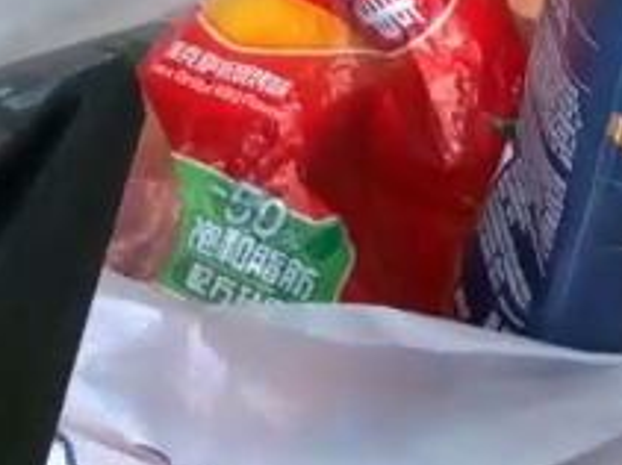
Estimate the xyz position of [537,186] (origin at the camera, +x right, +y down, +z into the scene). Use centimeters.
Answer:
(5.4, -1.0, 22.6)

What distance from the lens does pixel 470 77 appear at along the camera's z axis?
27.1cm

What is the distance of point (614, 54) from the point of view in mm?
181

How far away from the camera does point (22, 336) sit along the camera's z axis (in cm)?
9.2

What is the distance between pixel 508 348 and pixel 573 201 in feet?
0.114

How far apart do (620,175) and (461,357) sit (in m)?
0.051

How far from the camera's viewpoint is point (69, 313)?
104 mm

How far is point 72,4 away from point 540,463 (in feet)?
0.808

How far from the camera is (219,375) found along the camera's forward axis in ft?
0.631

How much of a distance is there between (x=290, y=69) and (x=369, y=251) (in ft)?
0.171

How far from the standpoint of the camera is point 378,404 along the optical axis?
0.204 meters

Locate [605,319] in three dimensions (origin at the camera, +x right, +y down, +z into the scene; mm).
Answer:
(68, 20, 221)

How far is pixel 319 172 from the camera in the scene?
0.813 feet

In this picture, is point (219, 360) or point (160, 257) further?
point (160, 257)

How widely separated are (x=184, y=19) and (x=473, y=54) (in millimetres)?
82

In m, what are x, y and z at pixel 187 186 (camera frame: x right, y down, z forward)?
(-0.030, -0.012, 0.251)

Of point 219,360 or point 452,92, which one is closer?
point 219,360

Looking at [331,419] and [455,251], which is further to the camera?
[455,251]

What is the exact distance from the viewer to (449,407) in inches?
8.25

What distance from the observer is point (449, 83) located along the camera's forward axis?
0.882 ft

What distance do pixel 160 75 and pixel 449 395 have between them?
116mm
